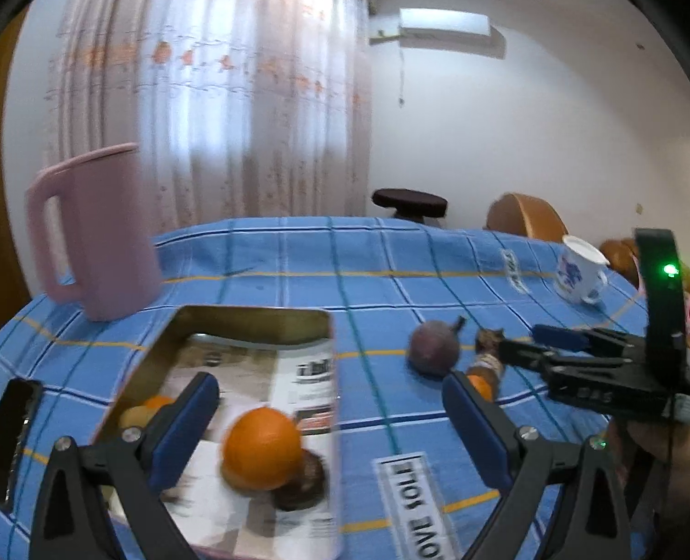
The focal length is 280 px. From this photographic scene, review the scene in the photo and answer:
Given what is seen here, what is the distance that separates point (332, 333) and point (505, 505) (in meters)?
0.191

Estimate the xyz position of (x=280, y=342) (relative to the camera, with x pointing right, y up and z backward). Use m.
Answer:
(-0.061, -0.059, -0.256)

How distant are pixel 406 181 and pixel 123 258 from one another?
8.191 feet

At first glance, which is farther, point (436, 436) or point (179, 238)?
point (179, 238)

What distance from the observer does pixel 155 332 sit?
25.3cm

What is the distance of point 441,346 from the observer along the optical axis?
0.220 m

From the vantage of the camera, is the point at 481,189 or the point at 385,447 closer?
the point at 385,447

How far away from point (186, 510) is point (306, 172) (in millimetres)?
1781

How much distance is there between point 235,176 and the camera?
1.169 m

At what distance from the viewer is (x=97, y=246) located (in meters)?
0.231

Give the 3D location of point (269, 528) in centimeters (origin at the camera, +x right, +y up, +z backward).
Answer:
(-4.2, -14.3, -10.9)

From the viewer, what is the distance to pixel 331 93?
5.638ft

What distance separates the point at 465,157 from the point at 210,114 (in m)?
2.081

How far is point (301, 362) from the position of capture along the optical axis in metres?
0.238

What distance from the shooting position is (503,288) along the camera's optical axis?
0.399 m

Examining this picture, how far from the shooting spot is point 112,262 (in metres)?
0.251

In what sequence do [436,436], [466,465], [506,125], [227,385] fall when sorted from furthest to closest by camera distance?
[506,125] > [227,385] > [436,436] > [466,465]

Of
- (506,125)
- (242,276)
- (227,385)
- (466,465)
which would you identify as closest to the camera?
(466,465)

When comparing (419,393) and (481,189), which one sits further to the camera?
(481,189)

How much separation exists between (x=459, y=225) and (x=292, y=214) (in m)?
1.577

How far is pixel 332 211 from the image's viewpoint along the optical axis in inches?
84.08

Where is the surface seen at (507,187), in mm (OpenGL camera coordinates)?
(1461, 846, -2114)

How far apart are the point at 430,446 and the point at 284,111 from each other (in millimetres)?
1589
